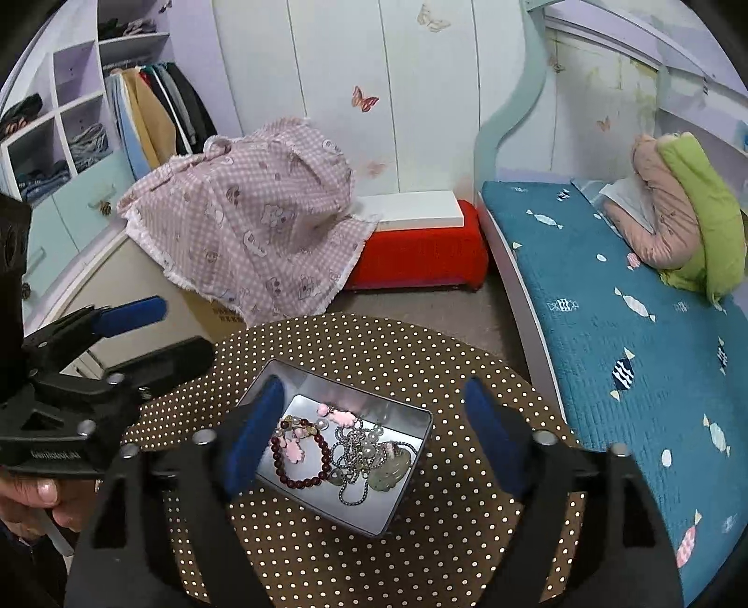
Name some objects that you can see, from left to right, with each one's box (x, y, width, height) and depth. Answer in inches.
1. pink checkered cloth: [117, 119, 259, 207], 31.0 in
2. hanging clothes: [166, 63, 51, 90], 36.4 in
3. gray metal tray: [238, 359, 195, 179], 9.8 in
4. red bead bracelet: [271, 419, 61, 70], 9.5 in
5. pink hair clip: [283, 438, 22, 25], 9.0 in
6. pink hair clip: [317, 404, 41, 24], 9.6 in
7. silver chain necklace: [328, 419, 89, 87], 8.7 in
8. red storage stool: [345, 200, 143, 90], 47.3 in
9. white flat box: [351, 191, 113, 41], 46.4 in

